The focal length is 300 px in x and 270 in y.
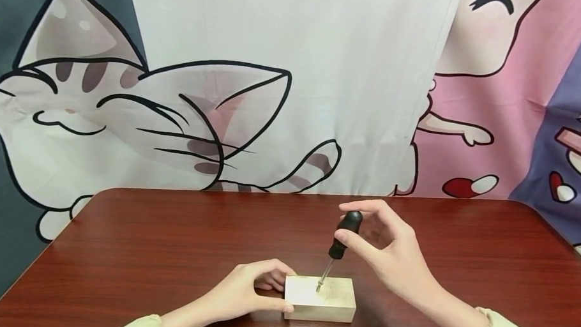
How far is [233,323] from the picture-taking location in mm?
446

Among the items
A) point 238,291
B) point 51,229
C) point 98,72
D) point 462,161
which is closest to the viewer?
point 238,291

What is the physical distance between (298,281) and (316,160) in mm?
273

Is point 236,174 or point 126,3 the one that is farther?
point 236,174

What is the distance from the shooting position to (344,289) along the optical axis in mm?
444

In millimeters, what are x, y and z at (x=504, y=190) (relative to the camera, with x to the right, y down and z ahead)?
(479, 67, 684)

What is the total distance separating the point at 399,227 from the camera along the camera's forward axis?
33.8 cm

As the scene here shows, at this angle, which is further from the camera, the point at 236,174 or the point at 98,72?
the point at 236,174

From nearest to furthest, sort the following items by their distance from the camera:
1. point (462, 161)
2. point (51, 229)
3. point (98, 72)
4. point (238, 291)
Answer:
point (238, 291), point (98, 72), point (51, 229), point (462, 161)

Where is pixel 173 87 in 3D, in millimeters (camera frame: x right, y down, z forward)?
(-208, -149, 522)

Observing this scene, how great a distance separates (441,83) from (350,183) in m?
0.288

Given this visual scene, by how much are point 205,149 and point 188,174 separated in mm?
99

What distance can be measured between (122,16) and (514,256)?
812 millimetres

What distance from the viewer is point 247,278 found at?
16.79 inches

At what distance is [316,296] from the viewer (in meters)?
0.432

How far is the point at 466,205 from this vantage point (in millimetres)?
692

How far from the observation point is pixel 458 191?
69.7 cm

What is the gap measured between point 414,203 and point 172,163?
561 mm

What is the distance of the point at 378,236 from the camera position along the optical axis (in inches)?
15.40

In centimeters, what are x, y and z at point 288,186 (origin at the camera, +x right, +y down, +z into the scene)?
(-0.4, 6.0, 68.6)

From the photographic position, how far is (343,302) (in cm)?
42.7

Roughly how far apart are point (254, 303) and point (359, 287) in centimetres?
18.4

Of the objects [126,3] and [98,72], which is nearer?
[126,3]
